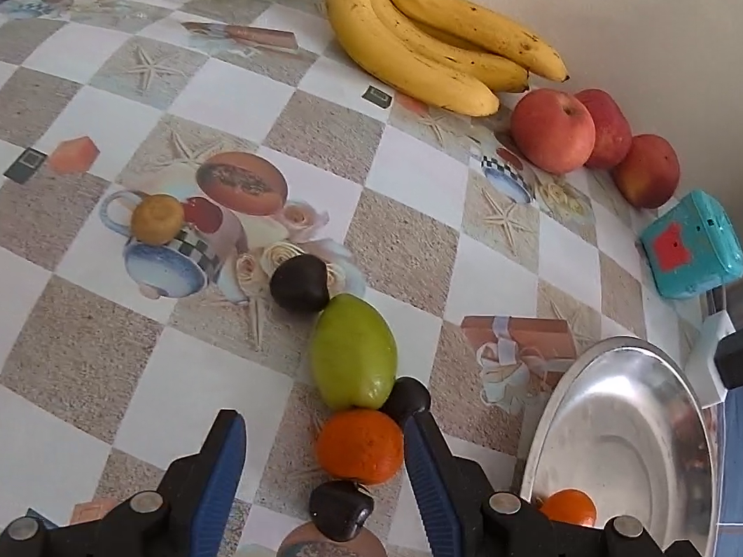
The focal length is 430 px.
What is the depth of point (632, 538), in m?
0.058
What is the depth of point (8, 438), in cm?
15.3
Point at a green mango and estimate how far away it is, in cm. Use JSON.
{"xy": [353, 356], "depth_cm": 17.9}
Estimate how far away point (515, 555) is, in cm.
6.0
